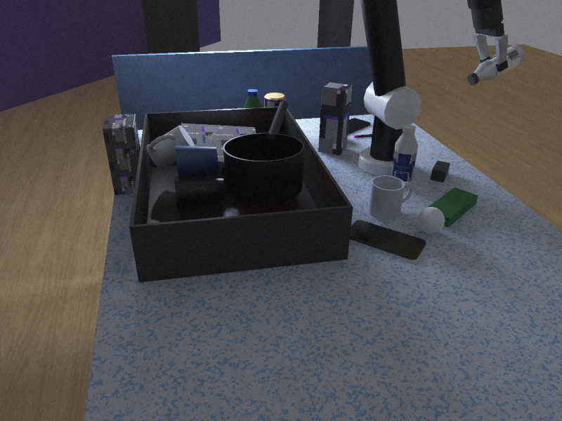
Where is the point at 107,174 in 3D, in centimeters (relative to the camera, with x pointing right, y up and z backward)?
(-101.4, 21.2, -277.3)

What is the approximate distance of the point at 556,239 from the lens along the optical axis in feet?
3.31

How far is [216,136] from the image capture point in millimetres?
1223

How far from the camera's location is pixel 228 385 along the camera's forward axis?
26.49 inches

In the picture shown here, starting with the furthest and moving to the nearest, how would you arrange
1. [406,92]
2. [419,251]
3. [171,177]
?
[171,177] → [406,92] → [419,251]

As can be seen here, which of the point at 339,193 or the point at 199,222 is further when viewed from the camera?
the point at 339,193

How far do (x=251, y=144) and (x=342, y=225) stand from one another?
1.018 feet

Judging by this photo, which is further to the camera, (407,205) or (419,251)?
(407,205)

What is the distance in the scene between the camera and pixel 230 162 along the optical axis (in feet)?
3.13

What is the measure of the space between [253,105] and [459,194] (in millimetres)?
630

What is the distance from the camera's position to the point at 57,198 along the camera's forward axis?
2518 millimetres

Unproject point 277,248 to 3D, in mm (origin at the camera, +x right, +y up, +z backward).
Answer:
(-6, -72, -891)

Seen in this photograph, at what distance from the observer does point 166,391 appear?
662 millimetres

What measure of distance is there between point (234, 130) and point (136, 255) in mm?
525

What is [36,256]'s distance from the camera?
2067mm

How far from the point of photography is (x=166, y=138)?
1.10 meters

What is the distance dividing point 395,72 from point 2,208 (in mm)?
2152
